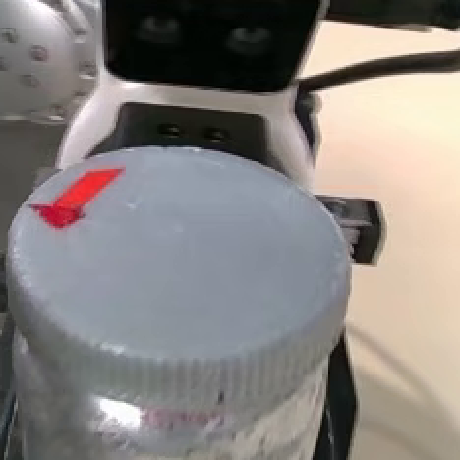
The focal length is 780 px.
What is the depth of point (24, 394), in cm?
9.1
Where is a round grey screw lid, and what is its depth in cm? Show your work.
Position in the image: (181, 276)
Edges: (8, 278), (348, 278)
Size in pixels = 348 - 8 = 340 px
Physical size ~ 3.9 cm
Depth = focal length * physical size / size in pixels = 780 * 3.9 / 340 = 8.9 cm
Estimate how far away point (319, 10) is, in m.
0.14
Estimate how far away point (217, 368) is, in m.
0.08
